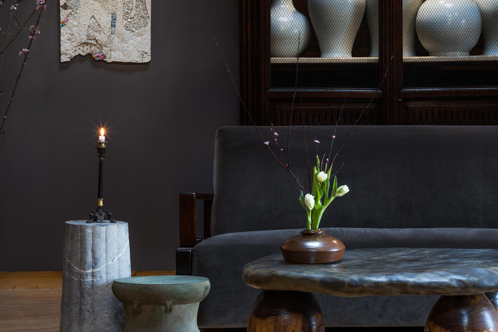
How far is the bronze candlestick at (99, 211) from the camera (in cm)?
622.3
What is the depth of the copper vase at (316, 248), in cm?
489.5
